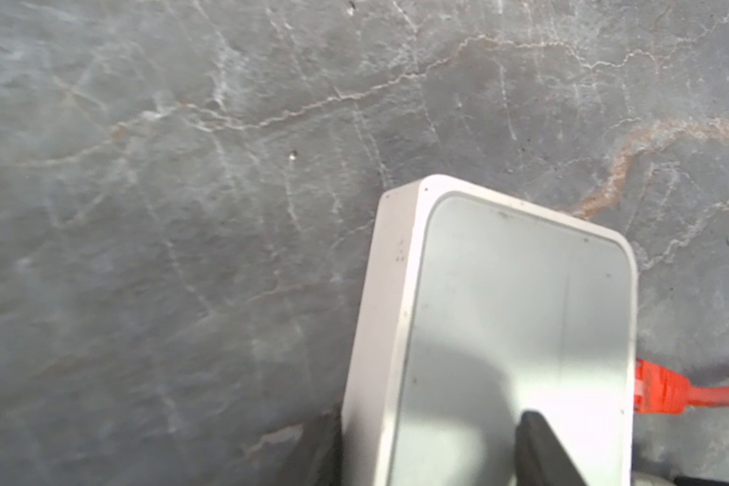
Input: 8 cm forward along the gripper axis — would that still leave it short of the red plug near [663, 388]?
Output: no
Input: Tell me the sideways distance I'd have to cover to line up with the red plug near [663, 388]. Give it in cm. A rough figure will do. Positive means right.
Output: 8
